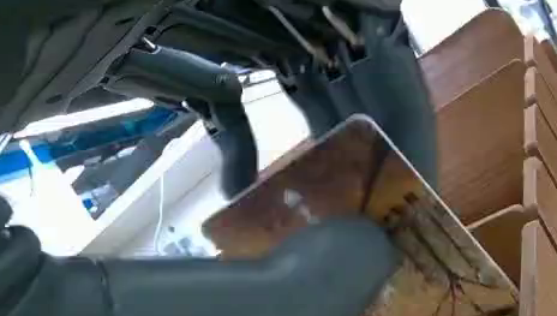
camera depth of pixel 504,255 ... 13.1 centimetres
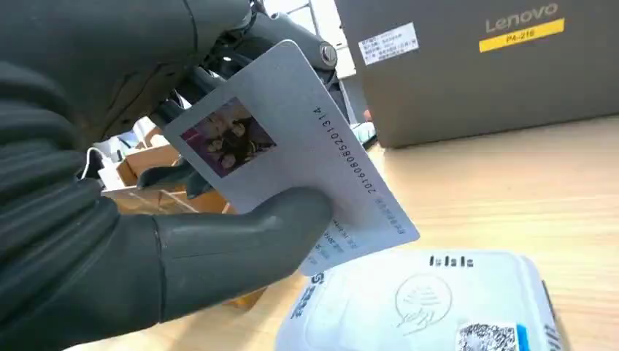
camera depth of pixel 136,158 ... 35.8 centimetres
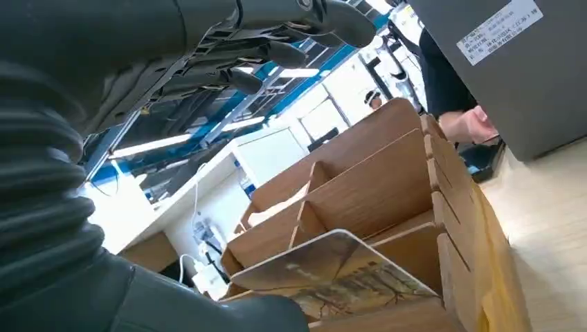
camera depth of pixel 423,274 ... 13.9 centimetres
